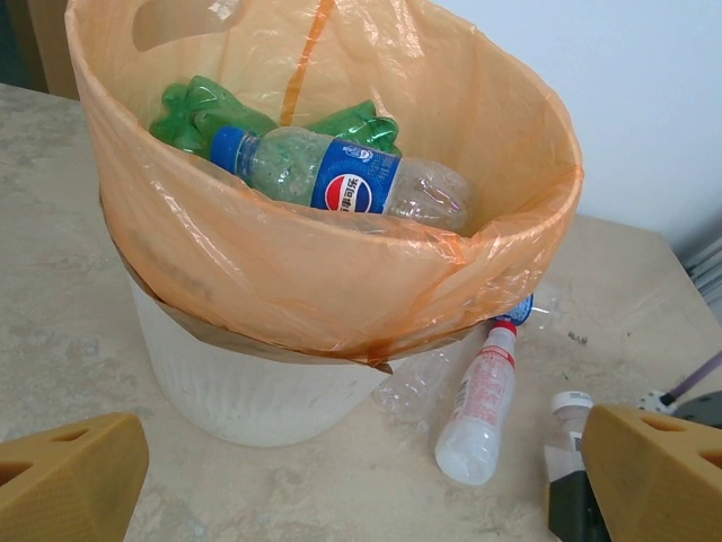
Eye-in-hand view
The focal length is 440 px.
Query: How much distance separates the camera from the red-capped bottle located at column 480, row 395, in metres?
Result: 0.417m.
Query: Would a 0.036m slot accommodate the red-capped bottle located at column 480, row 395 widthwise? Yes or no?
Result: No.
